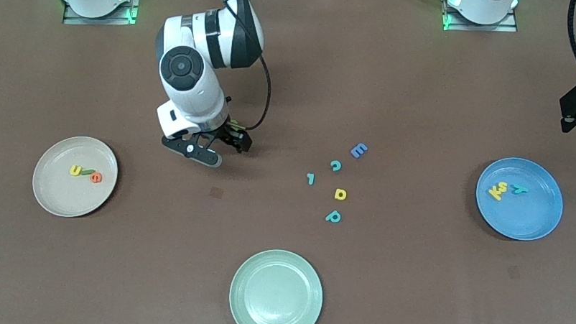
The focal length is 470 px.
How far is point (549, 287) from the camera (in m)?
1.04
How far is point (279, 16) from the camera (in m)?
1.26
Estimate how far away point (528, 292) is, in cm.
103.4
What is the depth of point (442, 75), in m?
1.21
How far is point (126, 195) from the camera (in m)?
1.11
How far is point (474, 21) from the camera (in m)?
1.26
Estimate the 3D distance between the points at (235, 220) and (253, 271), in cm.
12.7
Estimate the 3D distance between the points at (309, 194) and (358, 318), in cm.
30.1
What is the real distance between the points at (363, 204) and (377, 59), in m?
0.40
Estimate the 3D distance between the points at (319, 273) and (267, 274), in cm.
11.5
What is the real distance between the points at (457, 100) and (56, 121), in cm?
101.1
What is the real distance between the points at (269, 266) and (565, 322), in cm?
65.3
